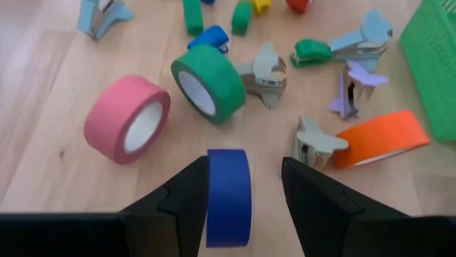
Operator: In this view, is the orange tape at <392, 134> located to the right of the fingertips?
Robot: yes
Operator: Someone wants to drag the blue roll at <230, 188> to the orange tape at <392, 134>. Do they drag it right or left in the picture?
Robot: right
